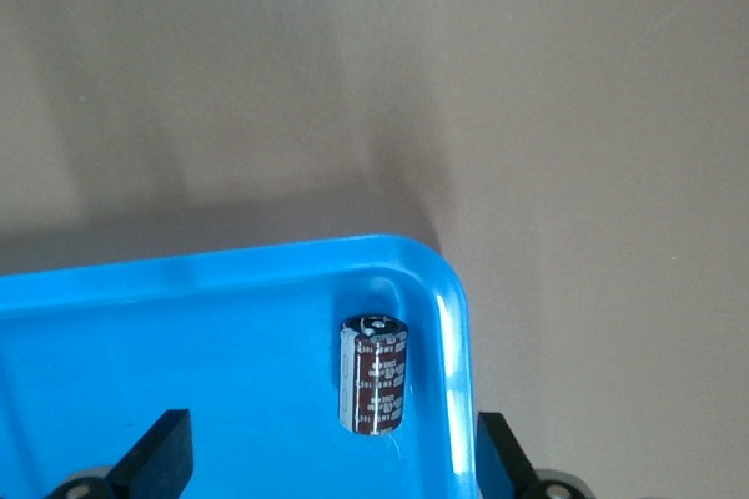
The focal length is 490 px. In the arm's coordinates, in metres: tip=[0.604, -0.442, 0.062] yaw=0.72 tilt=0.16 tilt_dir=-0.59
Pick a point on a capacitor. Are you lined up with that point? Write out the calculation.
Capacitor: at (373, 338)
Going straight down, the gripper lands at: (336, 372)
Gap right in the picture ≈ 0.016 m
Gap up in the picture ≈ 0.019 m
Picture right, in the arm's axes = (cos(yaw), sin(yaw)) = (cos(0.72), sin(0.72)) = (0.752, 0.659)
Picture up, in the arm's axes = (-sin(yaw), cos(yaw)) = (-0.659, 0.752)
Move = gap right × picture right + gap up × picture up = 0.016 × (0.752, 0.659) + 0.019 × (-0.659, 0.752) = (0.000, 0.025) m
Goal = tip + move = (0.604, -0.442) + (0.000, 0.025) = (0.604, -0.417) m
Distance to move = √(0.000² + 0.025²) = 0.025 m
Lined up (within 0.02 m)? 0.025 ≥ 0.02, so no
